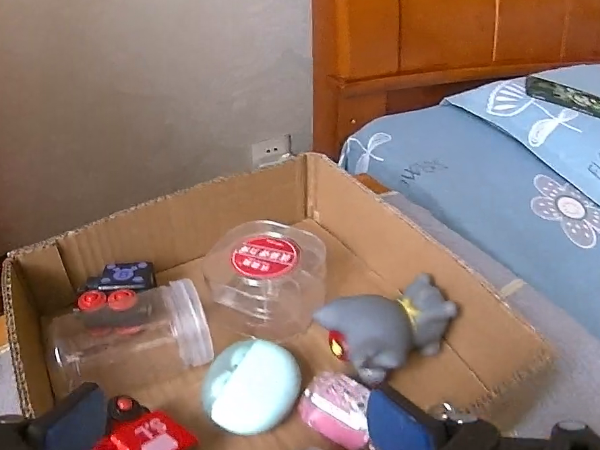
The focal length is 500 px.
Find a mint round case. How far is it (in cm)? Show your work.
Location: (251, 387)
Opposite edges: (228, 432), (273, 342)
Apparent span = sqrt((273 - 228)**2 + (432 - 342)**2) = 101 px
True span ~ 5.7 cm
Depth = focal length * true span / apparent span = 500 * 5.7 / 101 = 28.2 cm
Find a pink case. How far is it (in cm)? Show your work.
Location: (338, 411)
Opposite edges: (324, 437), (359, 383)
Apparent span = sqrt((359 - 324)**2 + (437 - 383)**2) = 64 px
True span ~ 3.4 cm
Depth = focal length * true span / apparent span = 500 * 3.4 / 64 = 26.6 cm
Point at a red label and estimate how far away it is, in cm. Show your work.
Location: (267, 269)
Opposite edges: (229, 260), (299, 253)
Apparent span = sqrt((299 - 229)**2 + (260 - 253)**2) = 70 px
True span ~ 4.6 cm
Depth = focal length * true span / apparent span = 500 * 4.6 / 70 = 32.9 cm
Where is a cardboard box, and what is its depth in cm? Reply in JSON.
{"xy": [331, 188], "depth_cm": 38.6}
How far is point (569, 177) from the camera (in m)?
0.636
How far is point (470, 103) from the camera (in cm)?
77.9
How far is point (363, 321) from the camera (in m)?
0.272
